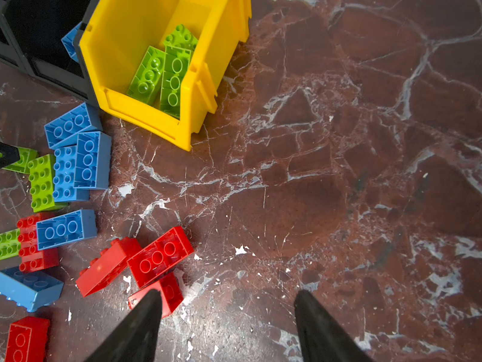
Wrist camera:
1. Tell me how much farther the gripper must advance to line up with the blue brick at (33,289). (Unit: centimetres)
Along where the gripper points, the separation between its tips and the blue brick at (33,289) is 9.0 cm.
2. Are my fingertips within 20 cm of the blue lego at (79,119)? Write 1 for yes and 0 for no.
0
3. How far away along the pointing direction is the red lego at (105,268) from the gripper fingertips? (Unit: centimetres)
In the pointing direction, the distance still to close between the jaws and the red lego at (105,268) is 9.1 cm.
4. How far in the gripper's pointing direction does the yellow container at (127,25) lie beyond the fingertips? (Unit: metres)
Along the gripper's pointing direction, the yellow container at (127,25) lies ahead of the fingertips by 0.205 m.
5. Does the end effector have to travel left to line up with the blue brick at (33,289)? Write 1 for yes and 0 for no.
1
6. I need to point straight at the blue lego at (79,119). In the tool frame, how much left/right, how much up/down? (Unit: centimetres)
The sideways and vertical offset from the gripper's axis to the blue lego at (79,119) is 18.9 cm to the left and 3.8 cm up.
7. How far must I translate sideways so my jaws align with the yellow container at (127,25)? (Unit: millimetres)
In the left-right direction, the yellow container at (127,25) is displaced from the claw by 109 mm to the left.
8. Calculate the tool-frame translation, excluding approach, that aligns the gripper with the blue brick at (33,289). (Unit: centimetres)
To center the blue brick at (33,289) on the tool axis, the gripper moves 21.9 cm to the left and 11.6 cm down.
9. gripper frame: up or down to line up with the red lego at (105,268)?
To aim directly at the red lego at (105,268), the end effector must shift, in its own frame, down.
